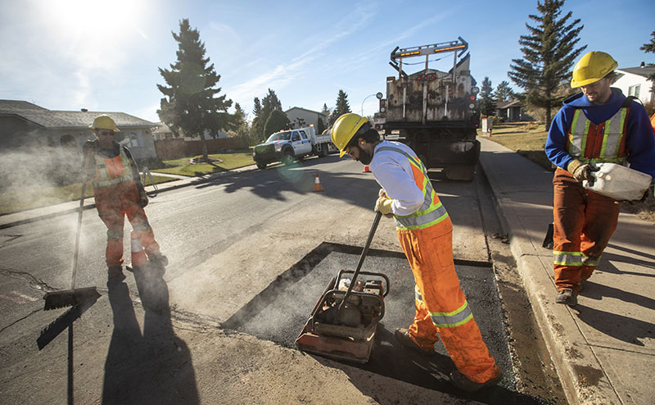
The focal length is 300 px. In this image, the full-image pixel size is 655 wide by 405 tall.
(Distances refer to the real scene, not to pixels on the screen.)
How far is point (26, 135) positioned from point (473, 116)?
24620 mm

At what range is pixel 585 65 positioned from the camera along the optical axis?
2.30 meters

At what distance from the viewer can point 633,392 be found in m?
1.69

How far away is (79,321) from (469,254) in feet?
14.7

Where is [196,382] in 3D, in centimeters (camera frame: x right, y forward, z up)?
(-94, 213, -129)

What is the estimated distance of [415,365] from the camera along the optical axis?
2.23m

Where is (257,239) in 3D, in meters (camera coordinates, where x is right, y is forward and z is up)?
(-1.16, 4.93, -0.62)

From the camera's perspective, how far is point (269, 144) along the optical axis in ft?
52.9

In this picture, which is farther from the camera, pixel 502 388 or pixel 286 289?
pixel 286 289

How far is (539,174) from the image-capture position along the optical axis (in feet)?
27.5

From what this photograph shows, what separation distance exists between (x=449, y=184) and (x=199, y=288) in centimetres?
748

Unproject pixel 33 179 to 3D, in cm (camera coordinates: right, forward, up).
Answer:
(-1443, 1460, 111)

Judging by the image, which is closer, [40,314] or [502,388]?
[502,388]

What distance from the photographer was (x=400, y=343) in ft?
8.00

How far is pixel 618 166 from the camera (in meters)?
2.13

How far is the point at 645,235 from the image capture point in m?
3.76

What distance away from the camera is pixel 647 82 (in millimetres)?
27328

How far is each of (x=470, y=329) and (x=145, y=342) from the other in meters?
2.62

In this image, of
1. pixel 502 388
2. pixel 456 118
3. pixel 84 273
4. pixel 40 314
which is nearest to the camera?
pixel 502 388

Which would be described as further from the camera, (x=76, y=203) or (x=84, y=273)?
(x=76, y=203)

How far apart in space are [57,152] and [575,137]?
26.5 m

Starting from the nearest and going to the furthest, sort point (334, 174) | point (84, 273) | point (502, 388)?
point (502, 388) < point (84, 273) < point (334, 174)

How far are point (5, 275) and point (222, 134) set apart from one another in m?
49.5
